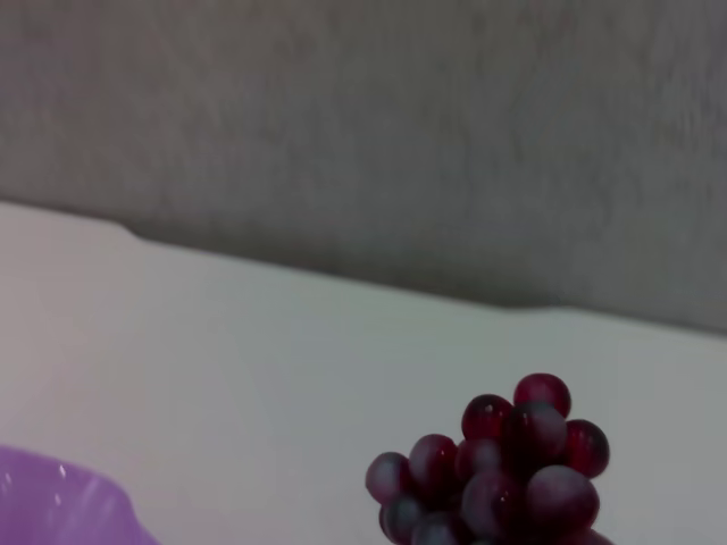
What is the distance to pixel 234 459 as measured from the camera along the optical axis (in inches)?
13.54

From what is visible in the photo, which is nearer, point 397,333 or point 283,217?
point 397,333

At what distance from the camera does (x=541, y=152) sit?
49.3 centimetres

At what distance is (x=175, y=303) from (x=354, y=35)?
0.761 feet

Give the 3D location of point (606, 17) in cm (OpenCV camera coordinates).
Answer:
(15.0, -16.4, 44.3)

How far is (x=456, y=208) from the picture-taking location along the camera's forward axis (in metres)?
0.534

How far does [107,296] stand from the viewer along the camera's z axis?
494 millimetres

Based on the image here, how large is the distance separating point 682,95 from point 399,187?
20.7cm

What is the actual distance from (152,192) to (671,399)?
1.513 feet

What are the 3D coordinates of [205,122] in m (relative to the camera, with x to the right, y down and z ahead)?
(-0.139, -0.127, 0.577)

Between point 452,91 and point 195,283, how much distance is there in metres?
0.236

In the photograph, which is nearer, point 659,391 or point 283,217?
point 659,391

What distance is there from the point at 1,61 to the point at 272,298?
0.355 meters

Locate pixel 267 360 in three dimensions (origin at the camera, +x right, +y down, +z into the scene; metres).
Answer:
(-0.064, 0.054, 0.427)

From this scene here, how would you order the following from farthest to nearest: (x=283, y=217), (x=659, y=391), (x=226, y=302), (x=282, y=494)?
(x=283, y=217) → (x=226, y=302) → (x=659, y=391) → (x=282, y=494)

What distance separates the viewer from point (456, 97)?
0.496 meters

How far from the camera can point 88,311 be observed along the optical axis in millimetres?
474

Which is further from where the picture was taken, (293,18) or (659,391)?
(293,18)

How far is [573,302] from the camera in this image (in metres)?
0.536

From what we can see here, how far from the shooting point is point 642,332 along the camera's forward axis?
48.1 centimetres

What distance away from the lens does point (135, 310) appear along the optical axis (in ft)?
1.570

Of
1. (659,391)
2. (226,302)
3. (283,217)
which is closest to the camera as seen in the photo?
(659,391)

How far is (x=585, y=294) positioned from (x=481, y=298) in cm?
8.1
